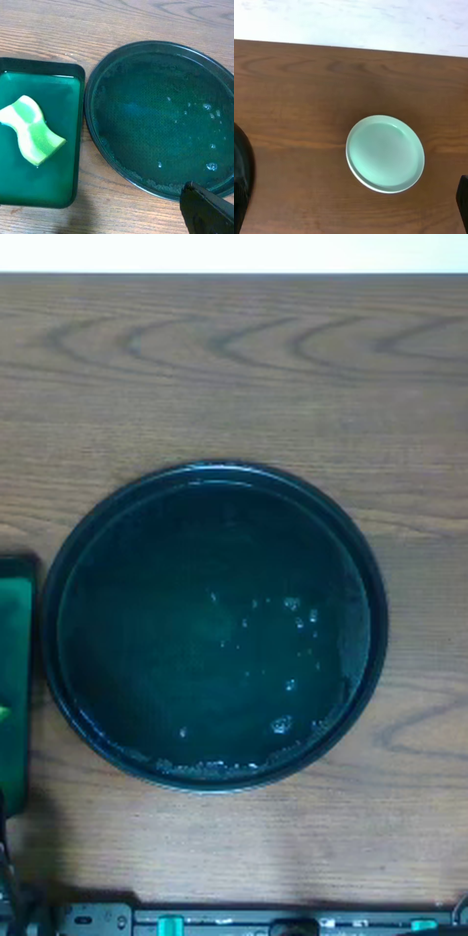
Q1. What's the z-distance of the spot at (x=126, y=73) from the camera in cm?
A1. 47.4 centimetres

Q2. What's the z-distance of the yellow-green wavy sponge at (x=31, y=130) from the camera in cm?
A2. 34.7 centimetres

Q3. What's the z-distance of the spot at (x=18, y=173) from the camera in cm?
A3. 33.9 centimetres

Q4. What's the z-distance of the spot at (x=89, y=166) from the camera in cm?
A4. 37.3 centimetres

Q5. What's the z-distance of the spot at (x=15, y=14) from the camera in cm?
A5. 50.4 centimetres

